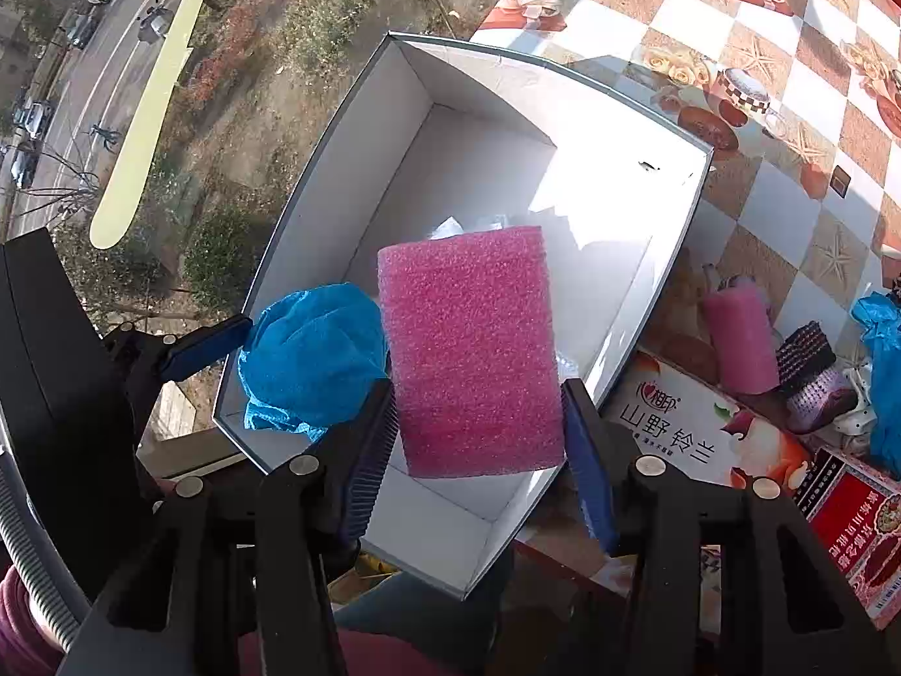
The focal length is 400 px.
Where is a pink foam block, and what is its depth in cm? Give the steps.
Pixel: (465, 305)
Endpoints: (392, 365), (553, 345)
Apparent size = √((553 - 392)² + (365 - 345)²) = 162 px
Real size ≈ 4.5 cm
Depth = focal length × real size / apparent size = 400 × 4.5 / 162 = 11.1 cm
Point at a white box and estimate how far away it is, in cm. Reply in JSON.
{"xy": [468, 132], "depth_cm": 29.5}
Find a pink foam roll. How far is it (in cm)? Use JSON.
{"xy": [736, 314], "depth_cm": 21.1}
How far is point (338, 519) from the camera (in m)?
0.064
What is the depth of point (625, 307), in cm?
24.9
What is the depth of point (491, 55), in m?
0.202
